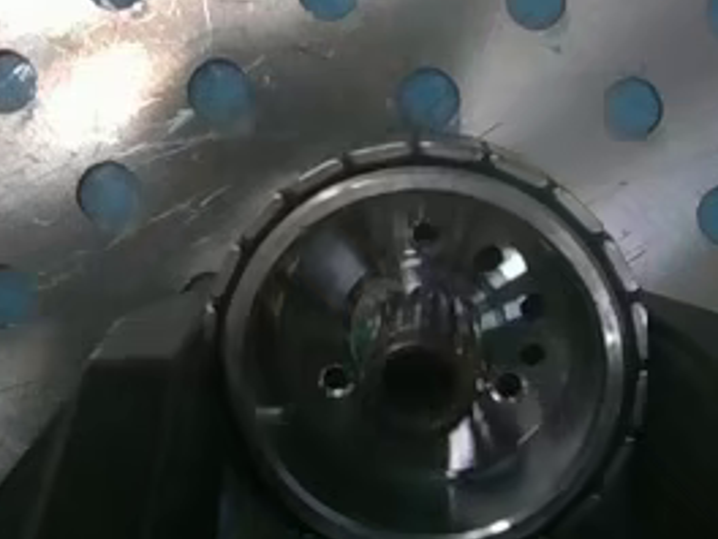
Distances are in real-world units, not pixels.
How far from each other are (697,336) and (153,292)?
56 mm

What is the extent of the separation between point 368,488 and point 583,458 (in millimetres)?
20

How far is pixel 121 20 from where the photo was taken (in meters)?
0.114

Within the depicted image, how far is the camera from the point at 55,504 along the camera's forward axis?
7.0 cm

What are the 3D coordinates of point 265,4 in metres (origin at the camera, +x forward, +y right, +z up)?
(0.115, -0.010, 0.029)

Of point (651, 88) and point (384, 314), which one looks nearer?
point (384, 314)

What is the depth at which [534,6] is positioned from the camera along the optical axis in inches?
4.65

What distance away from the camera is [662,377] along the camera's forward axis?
95 mm

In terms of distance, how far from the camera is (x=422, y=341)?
0.311 ft

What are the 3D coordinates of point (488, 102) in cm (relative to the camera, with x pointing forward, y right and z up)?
(11.7, 1.4, 1.8)

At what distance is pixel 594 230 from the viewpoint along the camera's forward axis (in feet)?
0.326

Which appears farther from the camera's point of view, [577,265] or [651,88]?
[651,88]

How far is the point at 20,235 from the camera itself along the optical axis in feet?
0.372

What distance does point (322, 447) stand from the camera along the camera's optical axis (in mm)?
98

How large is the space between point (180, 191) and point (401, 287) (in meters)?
0.031

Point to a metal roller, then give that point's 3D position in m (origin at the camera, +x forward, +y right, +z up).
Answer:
(425, 355), at (0.095, 0.006, -0.008)

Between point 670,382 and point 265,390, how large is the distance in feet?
0.118

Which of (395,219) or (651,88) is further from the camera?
(651,88)
